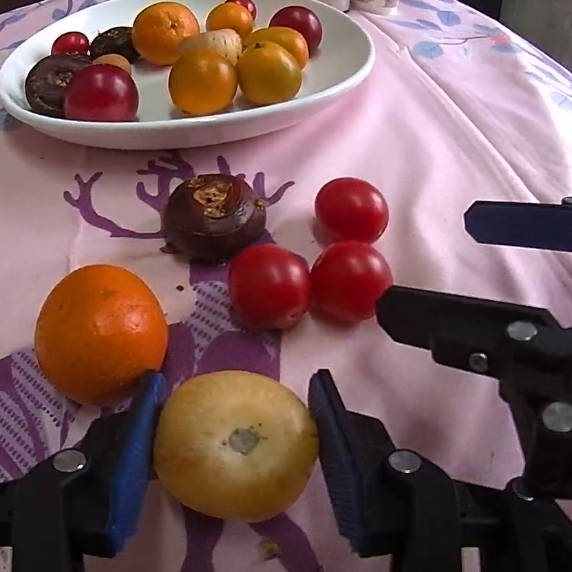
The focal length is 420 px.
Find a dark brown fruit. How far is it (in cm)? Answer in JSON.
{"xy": [215, 217], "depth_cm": 16.1}
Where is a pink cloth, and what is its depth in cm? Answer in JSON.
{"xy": [483, 113], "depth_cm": 24.7}
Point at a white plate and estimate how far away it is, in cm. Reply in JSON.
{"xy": [327, 93], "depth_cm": 18.9}
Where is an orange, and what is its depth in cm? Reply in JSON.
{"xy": [101, 334], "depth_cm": 11.4}
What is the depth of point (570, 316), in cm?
15.1
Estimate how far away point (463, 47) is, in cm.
31.5
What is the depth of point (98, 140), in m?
0.19
